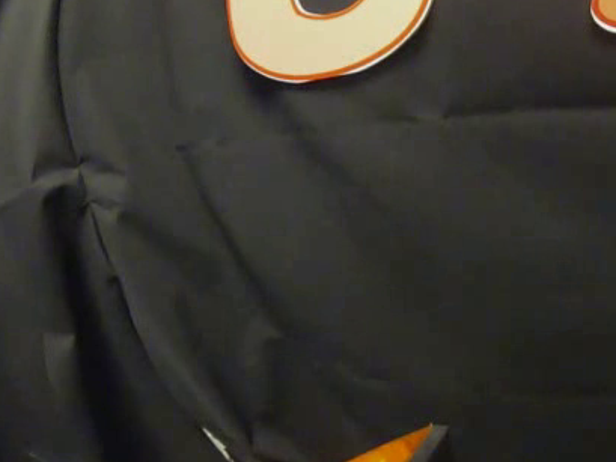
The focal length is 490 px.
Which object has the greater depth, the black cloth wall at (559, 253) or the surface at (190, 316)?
The surface at (190, 316), it's more distant.
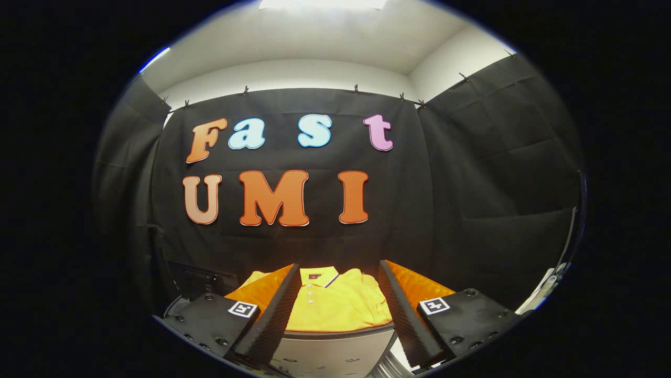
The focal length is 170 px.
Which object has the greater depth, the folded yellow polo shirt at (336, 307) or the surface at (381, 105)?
The surface at (381, 105), it's more distant.
